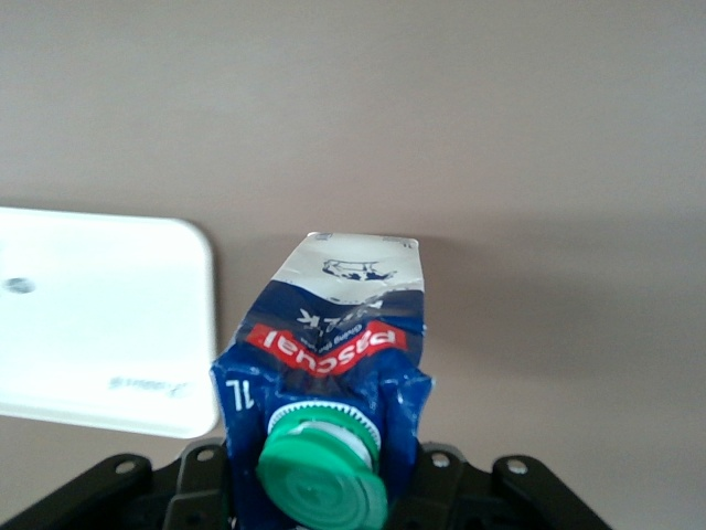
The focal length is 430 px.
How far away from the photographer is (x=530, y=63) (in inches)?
12.31

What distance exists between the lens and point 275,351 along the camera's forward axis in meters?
0.13

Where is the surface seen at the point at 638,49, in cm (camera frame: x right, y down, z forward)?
(20.2, -15.5, 30.2)

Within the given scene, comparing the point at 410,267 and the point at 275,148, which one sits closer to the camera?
the point at 410,267

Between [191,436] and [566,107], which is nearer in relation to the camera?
[566,107]

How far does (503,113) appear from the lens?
0.32m

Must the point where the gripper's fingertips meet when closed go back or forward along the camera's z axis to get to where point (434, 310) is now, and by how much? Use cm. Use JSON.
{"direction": "forward", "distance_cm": 20.6}

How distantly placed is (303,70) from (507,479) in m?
0.32

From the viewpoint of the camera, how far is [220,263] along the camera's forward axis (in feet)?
1.25

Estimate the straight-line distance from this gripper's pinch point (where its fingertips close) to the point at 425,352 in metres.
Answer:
0.23

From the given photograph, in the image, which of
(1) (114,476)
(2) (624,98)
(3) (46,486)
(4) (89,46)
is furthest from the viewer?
(3) (46,486)

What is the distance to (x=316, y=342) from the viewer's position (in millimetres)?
139

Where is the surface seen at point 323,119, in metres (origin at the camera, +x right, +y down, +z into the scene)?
(-0.026, -0.117, 0.341)

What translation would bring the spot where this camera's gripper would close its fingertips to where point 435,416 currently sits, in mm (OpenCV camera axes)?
(85, 80, 232)

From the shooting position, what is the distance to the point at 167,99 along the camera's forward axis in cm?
35.2

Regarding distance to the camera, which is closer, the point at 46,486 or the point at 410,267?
the point at 410,267

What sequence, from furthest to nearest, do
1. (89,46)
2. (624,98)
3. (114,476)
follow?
(89,46)
(624,98)
(114,476)

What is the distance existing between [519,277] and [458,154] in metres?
0.11

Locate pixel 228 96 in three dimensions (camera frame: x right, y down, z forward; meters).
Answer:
(-0.103, -0.138, 0.345)

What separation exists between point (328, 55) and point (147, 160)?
0.585ft

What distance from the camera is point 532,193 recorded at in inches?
13.21

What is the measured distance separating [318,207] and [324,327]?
0.22 metres

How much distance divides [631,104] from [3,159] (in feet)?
1.73

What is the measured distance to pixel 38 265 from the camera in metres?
0.41

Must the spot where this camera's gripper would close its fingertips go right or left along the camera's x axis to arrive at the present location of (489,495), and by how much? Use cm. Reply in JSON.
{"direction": "right", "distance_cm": 4.3}

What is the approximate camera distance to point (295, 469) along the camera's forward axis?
10.9 centimetres

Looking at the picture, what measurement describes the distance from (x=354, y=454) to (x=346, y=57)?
302mm
